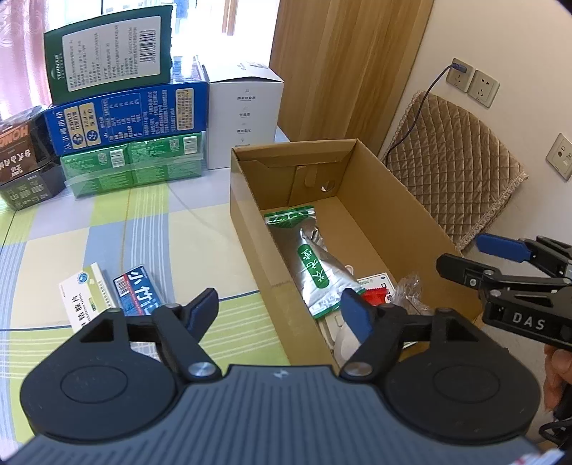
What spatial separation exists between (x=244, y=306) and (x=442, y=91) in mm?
809

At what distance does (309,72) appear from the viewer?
605mm

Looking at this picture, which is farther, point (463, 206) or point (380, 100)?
point (380, 100)

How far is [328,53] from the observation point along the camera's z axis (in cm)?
57.6

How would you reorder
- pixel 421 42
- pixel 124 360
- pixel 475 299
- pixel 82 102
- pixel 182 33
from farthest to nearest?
pixel 182 33
pixel 421 42
pixel 82 102
pixel 475 299
pixel 124 360

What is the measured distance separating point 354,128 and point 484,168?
441 mm

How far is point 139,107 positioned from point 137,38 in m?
0.112

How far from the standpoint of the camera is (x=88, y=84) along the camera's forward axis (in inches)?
10.78

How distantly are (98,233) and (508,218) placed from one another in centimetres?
93.9

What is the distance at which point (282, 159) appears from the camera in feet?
1.252

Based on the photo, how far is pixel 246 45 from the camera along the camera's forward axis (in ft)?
2.108

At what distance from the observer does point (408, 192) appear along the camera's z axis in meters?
0.338

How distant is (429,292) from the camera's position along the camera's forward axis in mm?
325

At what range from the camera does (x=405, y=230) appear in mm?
356

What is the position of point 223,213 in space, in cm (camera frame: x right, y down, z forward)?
(-9.6, -2.5, 43.8)

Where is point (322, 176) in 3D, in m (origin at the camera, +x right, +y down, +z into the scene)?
(0.071, -0.088, 0.442)

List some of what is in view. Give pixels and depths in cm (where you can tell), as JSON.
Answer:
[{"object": "checked cloth", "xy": [107, 221], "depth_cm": 38.2}, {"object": "white carton", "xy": [87, 297], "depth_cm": 26.9}, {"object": "box", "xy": [250, 229]}]

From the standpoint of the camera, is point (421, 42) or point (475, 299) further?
point (421, 42)
